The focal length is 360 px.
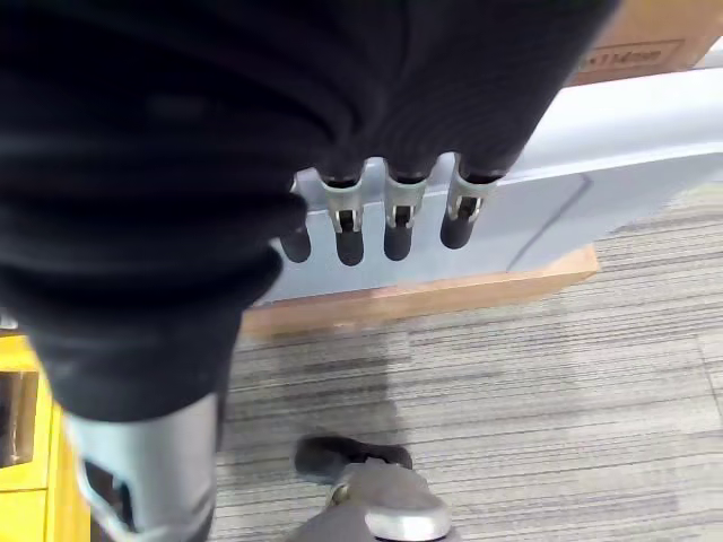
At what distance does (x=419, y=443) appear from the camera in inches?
26.69

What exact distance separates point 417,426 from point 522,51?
699 millimetres

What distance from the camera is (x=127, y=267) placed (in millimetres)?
55

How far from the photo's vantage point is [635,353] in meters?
0.69

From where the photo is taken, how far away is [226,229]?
0.06m

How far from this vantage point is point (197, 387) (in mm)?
79

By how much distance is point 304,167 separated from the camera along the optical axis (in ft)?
0.24

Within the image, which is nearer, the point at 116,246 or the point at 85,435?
the point at 116,246

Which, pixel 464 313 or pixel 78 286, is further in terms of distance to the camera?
pixel 464 313

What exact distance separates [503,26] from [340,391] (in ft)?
2.29

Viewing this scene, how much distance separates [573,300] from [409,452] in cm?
44.7

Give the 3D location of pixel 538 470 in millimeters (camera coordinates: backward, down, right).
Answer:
(-650, 331, 353)

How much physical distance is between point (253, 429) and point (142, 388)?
2.307ft

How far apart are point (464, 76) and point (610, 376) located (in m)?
0.81

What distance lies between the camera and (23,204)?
1.88 inches

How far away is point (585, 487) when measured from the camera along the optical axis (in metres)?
0.64

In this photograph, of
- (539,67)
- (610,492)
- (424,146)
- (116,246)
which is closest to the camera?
(116,246)

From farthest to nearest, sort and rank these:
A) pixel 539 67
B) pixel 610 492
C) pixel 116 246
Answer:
pixel 610 492
pixel 539 67
pixel 116 246

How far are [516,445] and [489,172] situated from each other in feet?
2.27

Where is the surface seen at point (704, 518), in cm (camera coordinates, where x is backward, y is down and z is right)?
(-60.8, 40.6, 63.3)

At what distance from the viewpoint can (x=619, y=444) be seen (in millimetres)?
651

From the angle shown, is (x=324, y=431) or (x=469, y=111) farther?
(x=324, y=431)

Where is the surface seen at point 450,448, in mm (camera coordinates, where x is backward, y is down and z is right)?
(-671, 302, 199)
